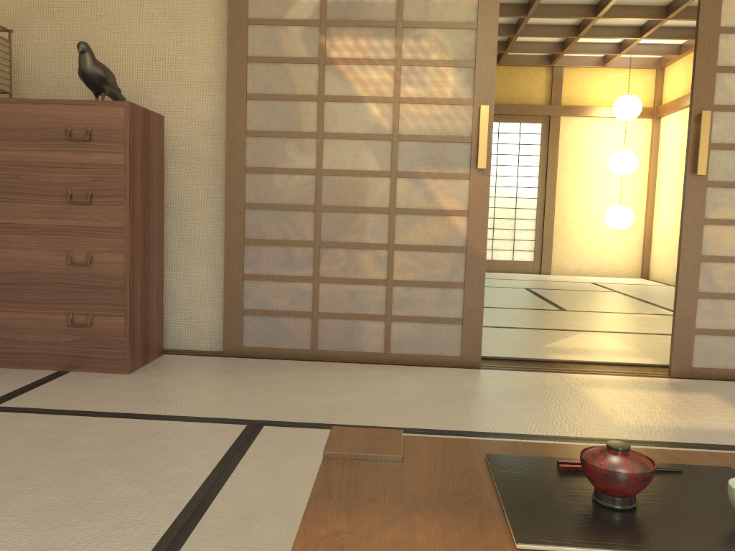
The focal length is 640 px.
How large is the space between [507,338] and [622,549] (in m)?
3.30

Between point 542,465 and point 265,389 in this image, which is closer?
point 542,465

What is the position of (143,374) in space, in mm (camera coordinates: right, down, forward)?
(-997, 440, 2839)

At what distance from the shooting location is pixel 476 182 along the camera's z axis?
313 centimetres

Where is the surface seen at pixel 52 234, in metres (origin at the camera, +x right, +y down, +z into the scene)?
(-1.38, -0.18, 2.79)

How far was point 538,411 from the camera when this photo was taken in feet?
8.15

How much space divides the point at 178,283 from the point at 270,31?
1376 millimetres

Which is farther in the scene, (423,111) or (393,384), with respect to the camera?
(423,111)

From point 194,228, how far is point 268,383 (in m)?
1.04

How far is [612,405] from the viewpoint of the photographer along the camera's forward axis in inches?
102

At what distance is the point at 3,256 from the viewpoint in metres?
2.81

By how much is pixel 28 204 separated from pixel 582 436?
2.46 m

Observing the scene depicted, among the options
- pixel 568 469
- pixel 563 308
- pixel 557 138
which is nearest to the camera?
pixel 568 469

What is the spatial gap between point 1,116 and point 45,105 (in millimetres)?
204

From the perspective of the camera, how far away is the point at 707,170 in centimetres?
306

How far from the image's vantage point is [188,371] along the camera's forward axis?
2.90m

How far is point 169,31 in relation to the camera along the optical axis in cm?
326

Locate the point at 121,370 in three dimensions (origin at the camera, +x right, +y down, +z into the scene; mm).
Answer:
(-1092, 422, 2826)

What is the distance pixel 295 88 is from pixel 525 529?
2.71 m

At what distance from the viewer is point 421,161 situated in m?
3.15

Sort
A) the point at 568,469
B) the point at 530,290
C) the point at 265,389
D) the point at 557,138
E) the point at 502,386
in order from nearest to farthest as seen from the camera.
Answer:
the point at 568,469 < the point at 265,389 < the point at 502,386 < the point at 530,290 < the point at 557,138

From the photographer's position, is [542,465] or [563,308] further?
[563,308]

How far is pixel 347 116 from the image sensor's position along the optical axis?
3.15 meters
